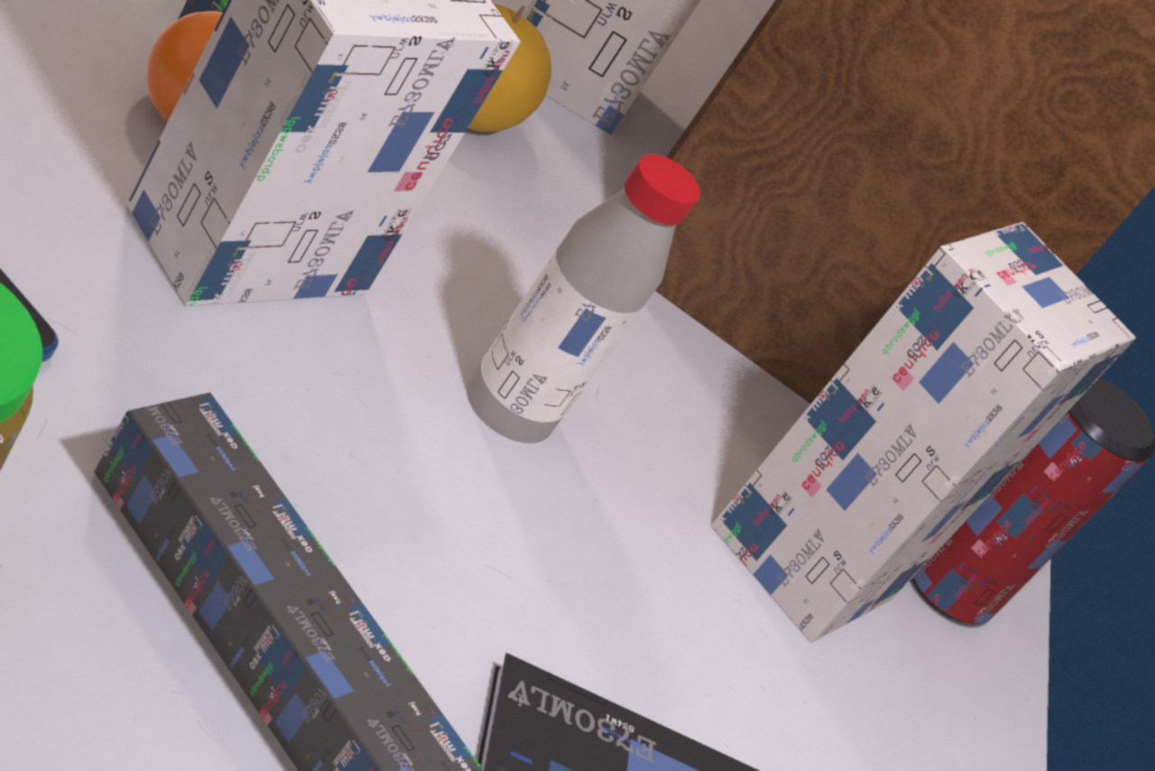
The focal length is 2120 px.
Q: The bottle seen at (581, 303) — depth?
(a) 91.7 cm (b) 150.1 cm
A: a
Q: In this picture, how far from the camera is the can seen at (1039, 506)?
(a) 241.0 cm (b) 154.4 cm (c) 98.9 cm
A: c
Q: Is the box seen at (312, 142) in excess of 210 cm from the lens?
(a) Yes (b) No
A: b
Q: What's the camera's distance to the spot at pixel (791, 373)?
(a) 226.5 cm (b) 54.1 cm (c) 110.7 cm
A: c
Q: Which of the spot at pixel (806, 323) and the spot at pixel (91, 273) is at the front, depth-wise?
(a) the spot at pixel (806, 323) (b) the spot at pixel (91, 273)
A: b
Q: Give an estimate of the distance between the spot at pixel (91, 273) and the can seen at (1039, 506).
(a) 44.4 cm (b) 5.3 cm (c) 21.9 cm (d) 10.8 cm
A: a
